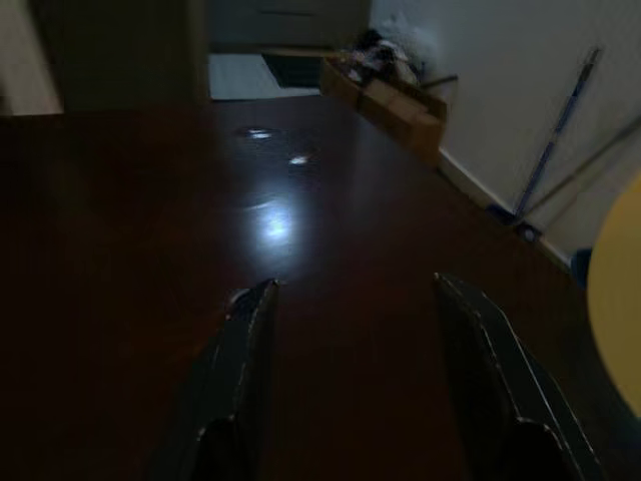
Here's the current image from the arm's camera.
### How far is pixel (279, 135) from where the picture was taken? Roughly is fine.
Measured from the camera, pixel (279, 135) is 49 cm away.

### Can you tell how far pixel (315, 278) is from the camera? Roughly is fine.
Along the camera's viewing axis, pixel (315, 278) is 31 cm out.

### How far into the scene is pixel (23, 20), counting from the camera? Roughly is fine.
Judging by eye, pixel (23, 20) is 107 cm from the camera.

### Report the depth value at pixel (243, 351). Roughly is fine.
Pixel (243, 351) has a depth from the camera of 8 cm.

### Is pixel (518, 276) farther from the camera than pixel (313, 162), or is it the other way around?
In terms of distance to the camera, between pixel (518, 276) and pixel (313, 162) the larger belongs to pixel (313, 162).

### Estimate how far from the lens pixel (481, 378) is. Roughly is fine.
The camera is separated from pixel (481, 378) by 8 cm.

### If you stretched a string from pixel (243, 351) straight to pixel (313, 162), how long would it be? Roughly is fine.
The distance of pixel (243, 351) from pixel (313, 162) is about 39 cm.

